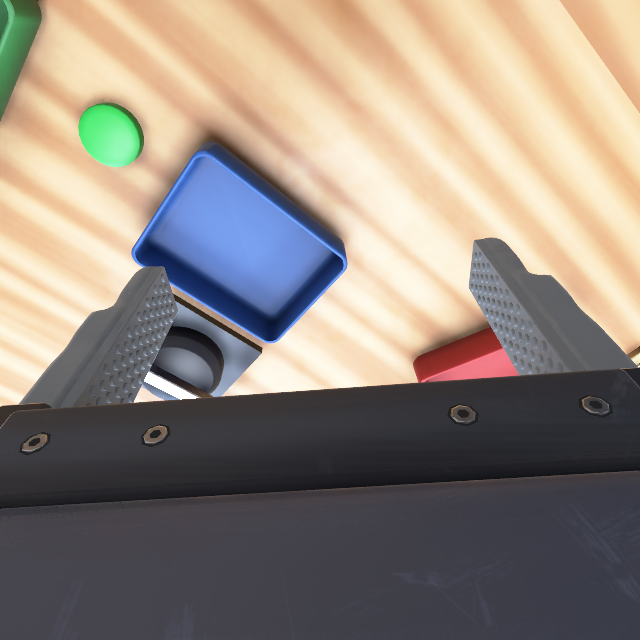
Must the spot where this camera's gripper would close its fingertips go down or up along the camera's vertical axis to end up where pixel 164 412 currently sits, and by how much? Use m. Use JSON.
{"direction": "down", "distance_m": 0.032}

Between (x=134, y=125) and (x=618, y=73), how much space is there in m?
0.323

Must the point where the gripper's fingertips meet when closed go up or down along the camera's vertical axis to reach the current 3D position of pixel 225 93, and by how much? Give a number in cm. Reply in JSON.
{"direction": "up", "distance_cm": 13.4}

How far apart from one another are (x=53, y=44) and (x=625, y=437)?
0.351 meters

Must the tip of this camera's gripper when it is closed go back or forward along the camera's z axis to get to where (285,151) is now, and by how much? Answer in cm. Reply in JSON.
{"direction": "forward", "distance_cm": 14.8}

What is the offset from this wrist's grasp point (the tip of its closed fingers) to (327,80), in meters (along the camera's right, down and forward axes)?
(0.005, -0.141, 0.125)

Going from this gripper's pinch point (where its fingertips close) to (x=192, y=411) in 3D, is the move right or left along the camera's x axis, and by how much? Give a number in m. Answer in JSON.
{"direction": "left", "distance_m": 0.022}

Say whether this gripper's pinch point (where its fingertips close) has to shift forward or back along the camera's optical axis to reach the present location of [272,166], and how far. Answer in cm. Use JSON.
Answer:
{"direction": "forward", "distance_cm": 15.4}

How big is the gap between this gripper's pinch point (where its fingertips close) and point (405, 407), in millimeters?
96

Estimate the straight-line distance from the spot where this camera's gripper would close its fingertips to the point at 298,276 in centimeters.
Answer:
20.2

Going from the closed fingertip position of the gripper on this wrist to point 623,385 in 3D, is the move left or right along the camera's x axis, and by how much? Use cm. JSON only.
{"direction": "right", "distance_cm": 5.1}

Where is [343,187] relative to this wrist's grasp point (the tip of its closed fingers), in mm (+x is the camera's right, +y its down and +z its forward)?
(18, -83, 164)

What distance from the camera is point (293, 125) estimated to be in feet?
0.992

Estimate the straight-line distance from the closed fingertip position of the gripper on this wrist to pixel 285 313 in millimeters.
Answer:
214

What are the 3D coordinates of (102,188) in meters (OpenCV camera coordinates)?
(-0.159, -0.096, 0.322)

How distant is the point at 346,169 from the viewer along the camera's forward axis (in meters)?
0.320

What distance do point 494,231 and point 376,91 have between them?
14.2cm

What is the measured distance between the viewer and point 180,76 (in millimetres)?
284

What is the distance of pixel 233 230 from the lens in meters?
0.340

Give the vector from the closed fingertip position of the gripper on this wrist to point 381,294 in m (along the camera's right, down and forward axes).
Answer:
(0.054, -0.006, 0.216)
